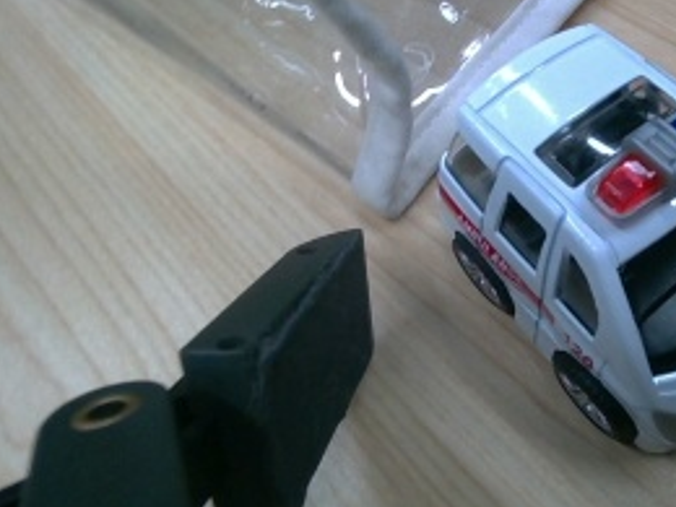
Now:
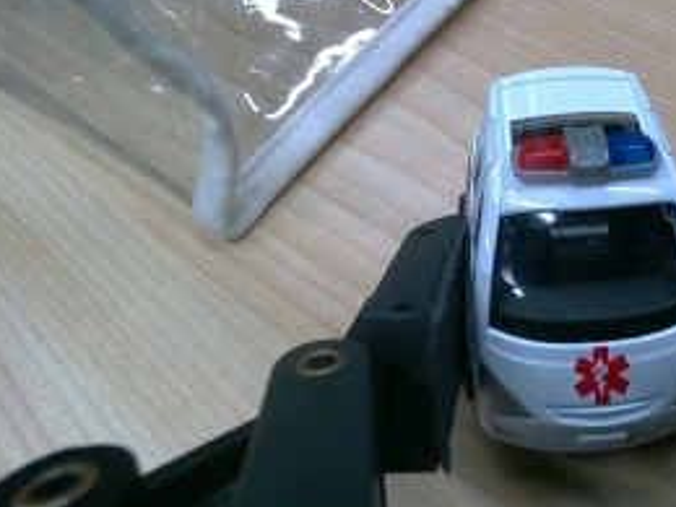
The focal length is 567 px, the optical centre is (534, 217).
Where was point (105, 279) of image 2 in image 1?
[262, 253]
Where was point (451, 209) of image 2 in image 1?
hidden
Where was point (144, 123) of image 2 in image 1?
[287, 81]
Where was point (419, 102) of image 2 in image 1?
hidden
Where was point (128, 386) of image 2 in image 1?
hidden
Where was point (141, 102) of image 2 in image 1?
[283, 58]
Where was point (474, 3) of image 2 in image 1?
out of view
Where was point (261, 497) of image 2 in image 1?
on the gripper
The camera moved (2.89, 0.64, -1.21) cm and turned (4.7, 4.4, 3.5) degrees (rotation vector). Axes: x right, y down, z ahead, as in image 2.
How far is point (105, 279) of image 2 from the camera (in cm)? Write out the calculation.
In image 1: (262, 253)
Lens distortion: small
Without the rotation = (262, 253) rotated by (-4.7, -4.4, -3.5) degrees = (208, 321)
Parallax in x = 208 - 105 = 103 px
Pixels from centre = 208 - 534 = -326 px
Depth = (focal length * move right - pixels from centre * move ahead) / parallax = (567 * 2.89 - (-326) * (-1.21)) / 103 = (1638.63 - 394.46) / 103 = 1244.17 / 103 = 12.1 cm
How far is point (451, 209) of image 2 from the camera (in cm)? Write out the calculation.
In image 1: hidden, so can't triangulate
Depth ≈ 13.0 cm
